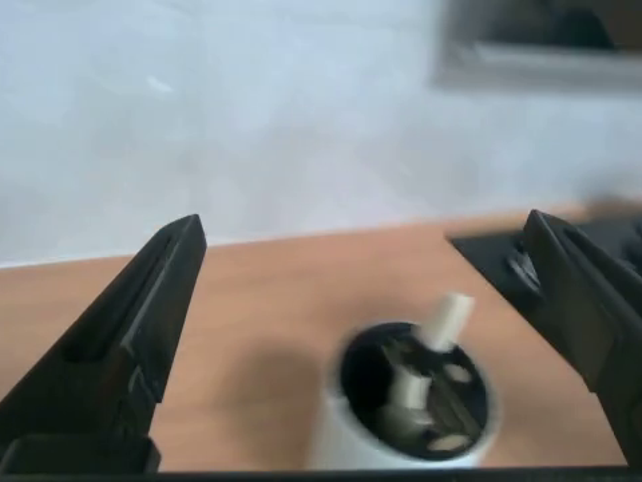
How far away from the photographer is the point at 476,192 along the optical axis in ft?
3.594

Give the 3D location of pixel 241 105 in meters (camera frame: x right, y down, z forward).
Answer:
(-0.134, -0.230, 0.748)

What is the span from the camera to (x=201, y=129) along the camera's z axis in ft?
2.451

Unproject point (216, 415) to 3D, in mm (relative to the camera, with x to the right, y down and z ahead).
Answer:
(-134, 224, 559)

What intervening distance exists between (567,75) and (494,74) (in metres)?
0.205

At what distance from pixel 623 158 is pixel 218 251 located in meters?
1.151

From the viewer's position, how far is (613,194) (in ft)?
4.157

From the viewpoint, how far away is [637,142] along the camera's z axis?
117.8 centimetres

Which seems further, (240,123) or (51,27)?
(240,123)

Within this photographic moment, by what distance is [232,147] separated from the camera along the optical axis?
0.786 meters

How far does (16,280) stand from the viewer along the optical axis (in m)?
0.701

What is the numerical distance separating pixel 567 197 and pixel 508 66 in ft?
1.794

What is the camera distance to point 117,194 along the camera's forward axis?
2.492 ft

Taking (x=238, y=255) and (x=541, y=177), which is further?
(x=541, y=177)

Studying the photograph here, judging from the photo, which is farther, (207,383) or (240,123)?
(240,123)

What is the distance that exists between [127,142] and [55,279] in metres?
0.252

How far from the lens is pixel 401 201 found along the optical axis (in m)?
1.016

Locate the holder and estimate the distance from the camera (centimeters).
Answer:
(401, 409), 37.3 centimeters
